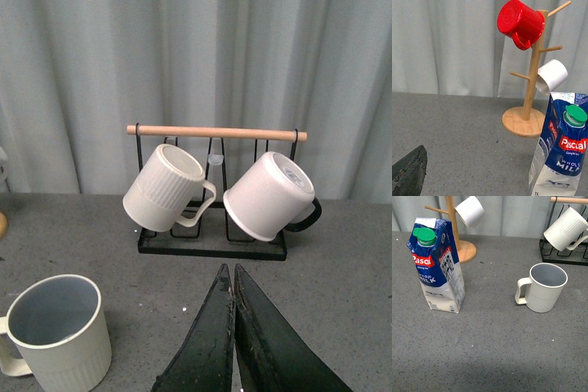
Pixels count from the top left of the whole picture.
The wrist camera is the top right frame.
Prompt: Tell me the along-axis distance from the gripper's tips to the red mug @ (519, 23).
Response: 34.0 centimeters.

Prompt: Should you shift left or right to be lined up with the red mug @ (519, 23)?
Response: Right.

